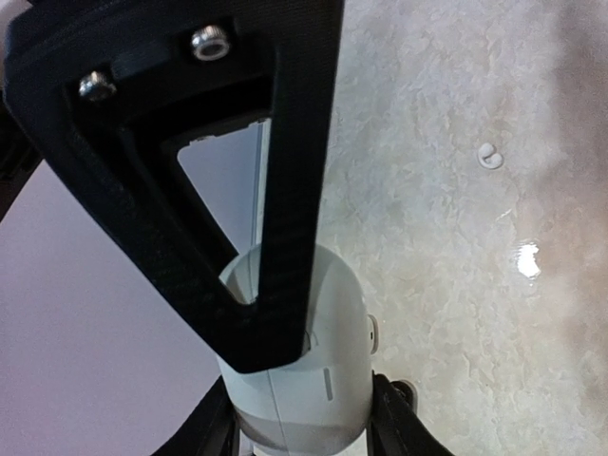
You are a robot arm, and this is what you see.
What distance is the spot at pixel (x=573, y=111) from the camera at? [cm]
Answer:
roughly 22.0 centimeters
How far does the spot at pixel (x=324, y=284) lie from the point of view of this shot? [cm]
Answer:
roughly 6.9 centimeters
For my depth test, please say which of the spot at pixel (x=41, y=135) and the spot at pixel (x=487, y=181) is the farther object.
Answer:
the spot at pixel (x=487, y=181)
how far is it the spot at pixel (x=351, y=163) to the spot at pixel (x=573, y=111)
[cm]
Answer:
roughly 30.4 centimeters
